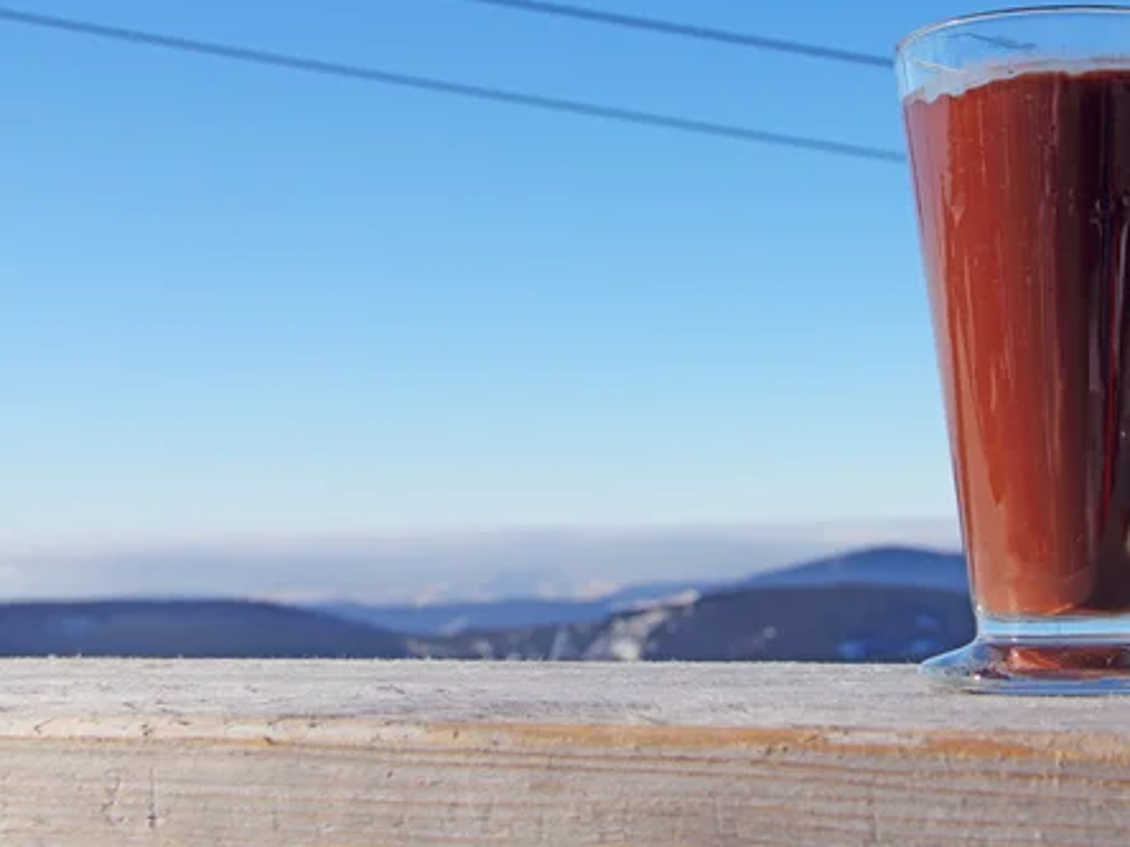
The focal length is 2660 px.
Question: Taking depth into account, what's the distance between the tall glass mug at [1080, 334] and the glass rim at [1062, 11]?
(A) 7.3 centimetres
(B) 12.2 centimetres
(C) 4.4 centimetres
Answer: A

